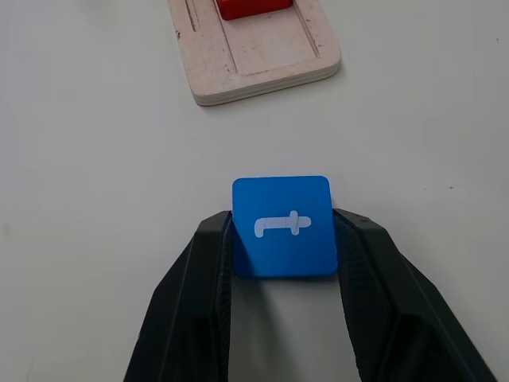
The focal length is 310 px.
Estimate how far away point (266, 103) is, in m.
0.119
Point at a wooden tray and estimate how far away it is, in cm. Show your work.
Location: (257, 55)
Edges: (182, 55), (326, 20)
Span in pixels = √((326 - 182)² + (55 - 20)²) = 148 px
Actual span ≈ 5.8 cm
Depth = focal length · actual span / span in pixels = 310 · 5.8 / 148 = 12.1 cm
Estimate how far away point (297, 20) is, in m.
0.126
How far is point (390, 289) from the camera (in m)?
0.061
